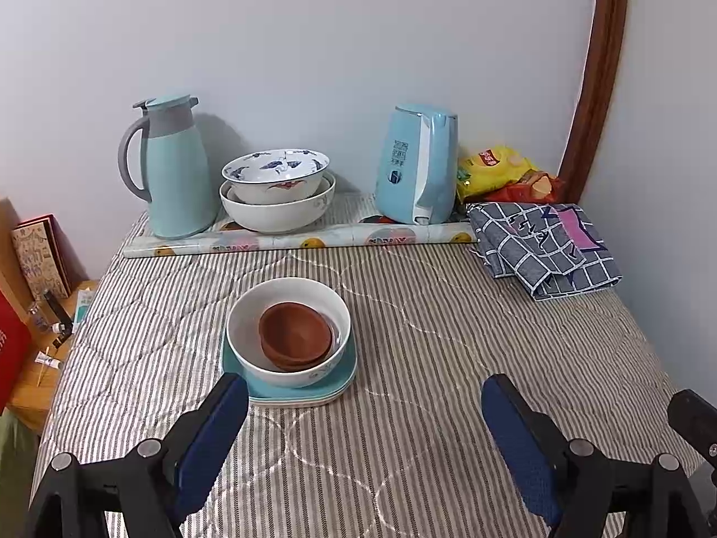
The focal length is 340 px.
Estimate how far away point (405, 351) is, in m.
0.404
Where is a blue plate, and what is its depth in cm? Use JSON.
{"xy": [325, 390], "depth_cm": 32.3}
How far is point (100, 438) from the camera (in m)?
0.268
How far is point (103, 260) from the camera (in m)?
0.669
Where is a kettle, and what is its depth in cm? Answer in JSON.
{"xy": [418, 164], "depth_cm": 51.8}
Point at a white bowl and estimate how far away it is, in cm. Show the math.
Location: (242, 327)
Opposite edges: (230, 309), (344, 351)
Apparent size = sqrt((344 - 230)^2 + (351 - 309)^2) = 121 px
Actual size: about 12.4 cm
Depth = focal length * actual size / apparent size = 340 * 12.4 / 121 = 34.8 cm
